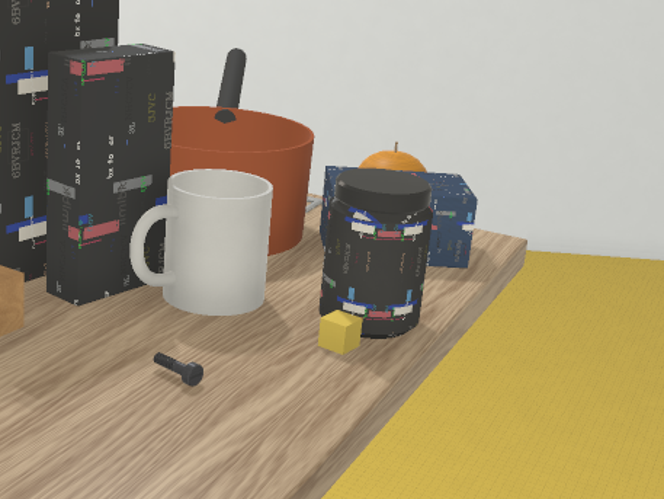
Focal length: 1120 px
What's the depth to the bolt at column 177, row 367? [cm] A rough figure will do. 73 centimetres.
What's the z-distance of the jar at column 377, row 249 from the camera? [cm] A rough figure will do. 80 centimetres.
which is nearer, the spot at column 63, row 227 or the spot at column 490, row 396 The spot at column 63, row 227.
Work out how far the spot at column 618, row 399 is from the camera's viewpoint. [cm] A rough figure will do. 288 centimetres.
